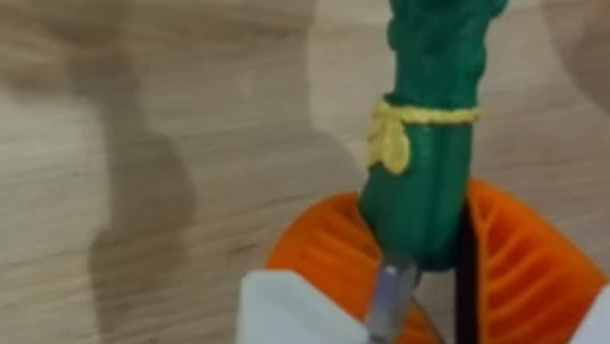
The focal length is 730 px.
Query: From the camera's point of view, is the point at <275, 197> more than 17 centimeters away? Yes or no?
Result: yes
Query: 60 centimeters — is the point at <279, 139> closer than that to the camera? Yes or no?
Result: yes
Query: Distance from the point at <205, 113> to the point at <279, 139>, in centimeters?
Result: That's roughly 3.1 centimeters.
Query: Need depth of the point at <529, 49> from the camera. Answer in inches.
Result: 13.2 inches or so.
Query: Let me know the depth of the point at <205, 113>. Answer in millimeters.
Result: Close to 276 millimeters.
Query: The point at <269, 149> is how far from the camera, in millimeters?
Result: Roughly 284 millimeters.
